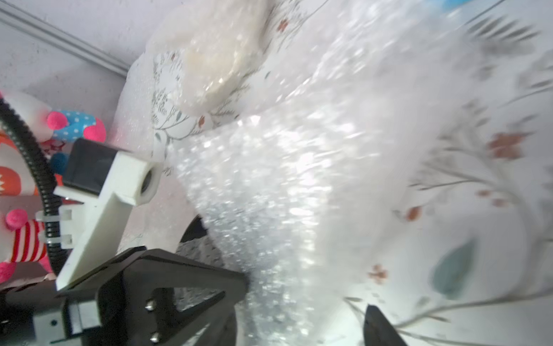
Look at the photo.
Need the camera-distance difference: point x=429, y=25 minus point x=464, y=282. 3.9 cm.
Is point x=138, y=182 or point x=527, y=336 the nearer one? Point x=527, y=336.
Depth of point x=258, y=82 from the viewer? 26.0 cm.
